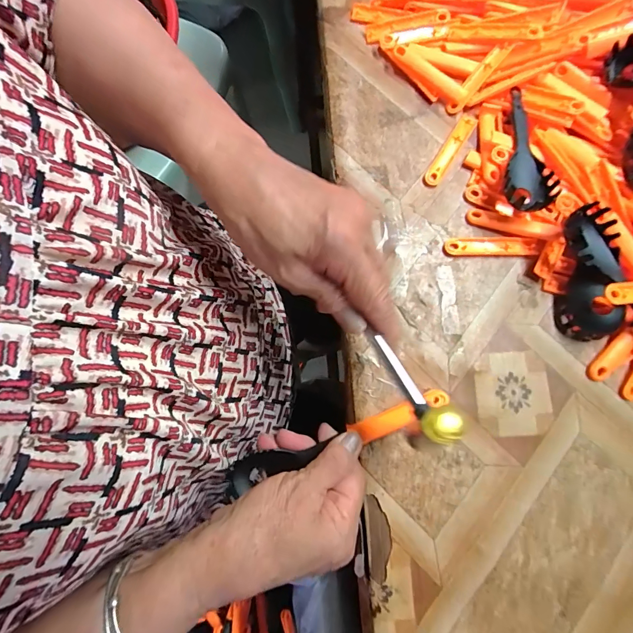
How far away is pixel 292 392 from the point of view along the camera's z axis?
0.388 m

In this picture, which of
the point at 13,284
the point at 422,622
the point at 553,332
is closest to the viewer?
the point at 13,284

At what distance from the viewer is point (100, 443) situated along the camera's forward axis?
177 mm

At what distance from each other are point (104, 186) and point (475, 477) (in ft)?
1.001

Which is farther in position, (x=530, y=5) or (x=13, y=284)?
(x=530, y=5)

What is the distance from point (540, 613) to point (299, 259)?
0.291 meters

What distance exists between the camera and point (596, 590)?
255mm

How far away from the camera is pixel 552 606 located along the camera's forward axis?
0.824ft

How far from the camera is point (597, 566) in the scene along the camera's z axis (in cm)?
25.9

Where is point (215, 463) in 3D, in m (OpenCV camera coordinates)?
(-0.075, 0.110, 0.272)

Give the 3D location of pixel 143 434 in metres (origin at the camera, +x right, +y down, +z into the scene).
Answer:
(-0.093, 0.064, 0.197)

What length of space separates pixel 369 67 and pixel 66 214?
29.8cm

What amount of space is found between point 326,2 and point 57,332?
386 mm

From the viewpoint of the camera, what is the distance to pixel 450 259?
302mm

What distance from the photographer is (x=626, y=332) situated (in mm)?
280

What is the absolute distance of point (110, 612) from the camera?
0.208m

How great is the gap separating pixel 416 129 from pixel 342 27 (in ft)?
0.415

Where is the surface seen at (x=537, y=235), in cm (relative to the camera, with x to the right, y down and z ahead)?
(18.1, -6.6, 29.8)

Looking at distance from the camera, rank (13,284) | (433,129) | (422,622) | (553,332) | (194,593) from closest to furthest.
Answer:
1. (13,284)
2. (194,593)
3. (422,622)
4. (553,332)
5. (433,129)

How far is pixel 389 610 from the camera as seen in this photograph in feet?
0.820

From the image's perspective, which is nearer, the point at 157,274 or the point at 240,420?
the point at 157,274

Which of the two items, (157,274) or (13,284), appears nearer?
(13,284)

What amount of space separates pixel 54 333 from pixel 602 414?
0.361 m
